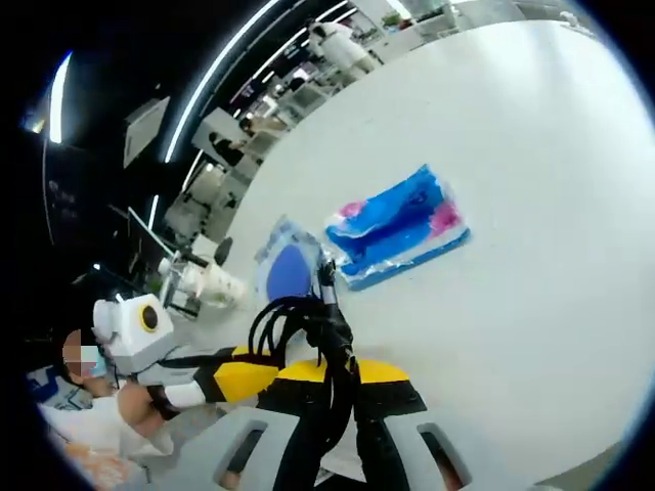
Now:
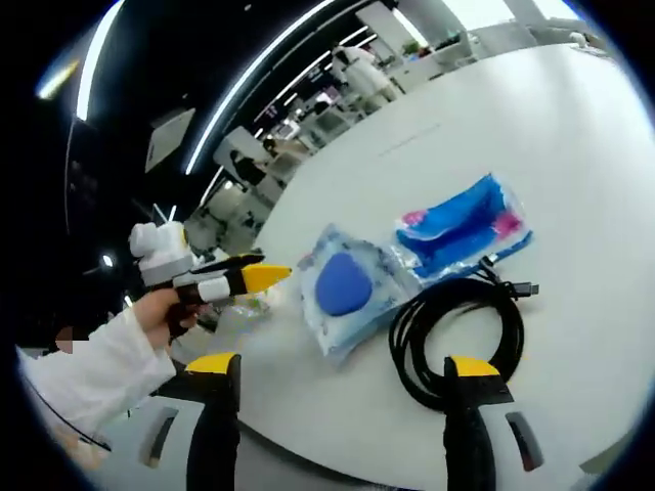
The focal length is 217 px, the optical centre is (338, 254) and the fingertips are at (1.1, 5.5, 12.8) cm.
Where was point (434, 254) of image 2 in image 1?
[365, 251]
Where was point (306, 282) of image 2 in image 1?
[261, 275]
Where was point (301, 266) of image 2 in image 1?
[257, 258]
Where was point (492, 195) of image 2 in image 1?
[428, 188]
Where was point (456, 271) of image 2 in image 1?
[382, 270]
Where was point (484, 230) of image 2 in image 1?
[420, 225]
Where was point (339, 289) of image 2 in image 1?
[285, 283]
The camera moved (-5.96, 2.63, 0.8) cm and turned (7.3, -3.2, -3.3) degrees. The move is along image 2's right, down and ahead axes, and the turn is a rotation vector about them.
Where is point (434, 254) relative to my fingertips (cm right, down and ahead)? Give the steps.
Match in image 1: (365, 251)
Lens distortion: too large to triangulate
Estimated depth ~ 20.5 cm
Right of the camera ~ 9.8 cm
Down from the camera ~ -0.1 cm
Offset = (right, down, depth) - fingertips = (9.8, -0.1, 20.5) - (1.1, 5.5, 12.8) = (8.7, -5.6, 7.7) cm
Between the fingers? no
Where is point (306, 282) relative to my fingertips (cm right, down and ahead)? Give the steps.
Match in image 1: (261, 275)
Lens distortion: too large to triangulate
Estimated depth ~ 33.5 cm
Right of the camera = (x - centre x) * depth / focal length = (306 - 338) * 33.5 / 217 = -4.9 cm
Down from the camera = (y - centre y) * depth / focal length = (282 - 254) * 33.5 / 217 = 4.3 cm
Offset = (right, down, depth) - fingertips = (-4.9, 4.3, 33.5) - (1.1, 5.5, 12.8) = (-6.0, -1.2, 20.7) cm
Between the fingers? no
